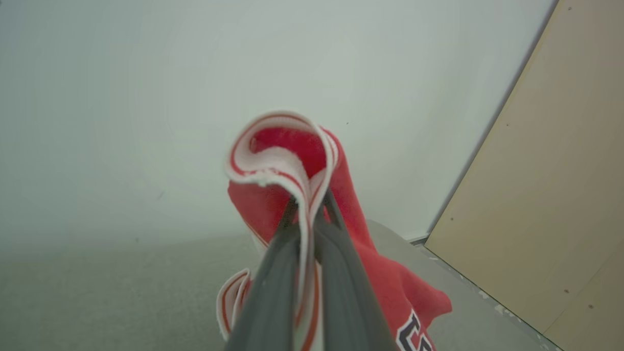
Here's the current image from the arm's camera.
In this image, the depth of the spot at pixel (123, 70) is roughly 334 millimetres.
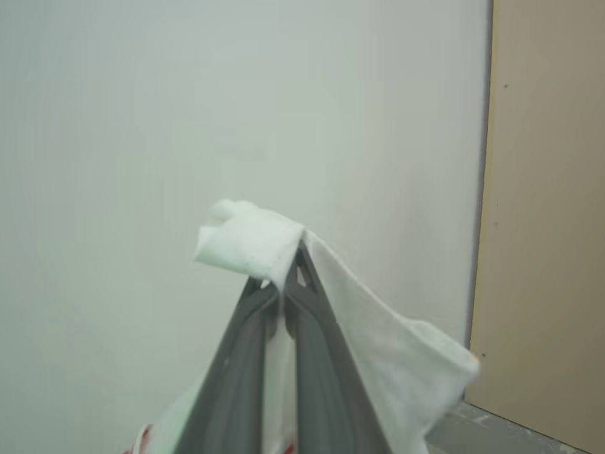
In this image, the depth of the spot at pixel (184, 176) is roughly 396 millimetres.
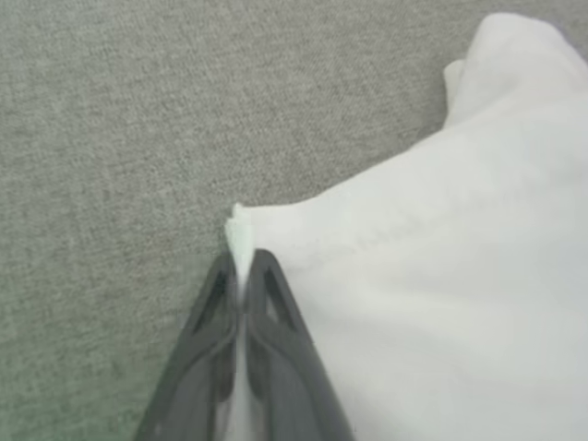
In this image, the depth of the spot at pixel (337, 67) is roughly 135 millimetres.
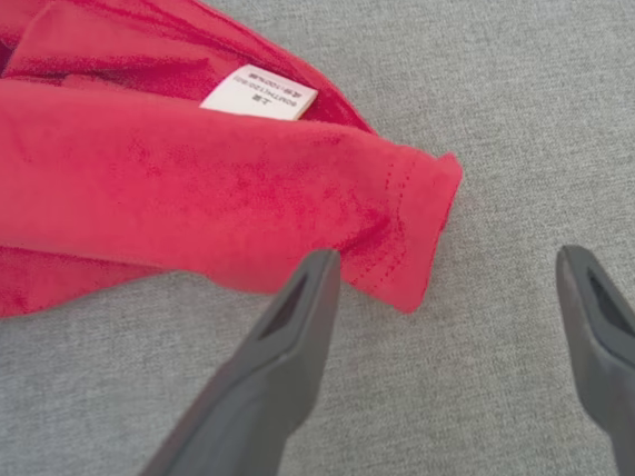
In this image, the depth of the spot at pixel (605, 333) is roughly 77 millimetres.
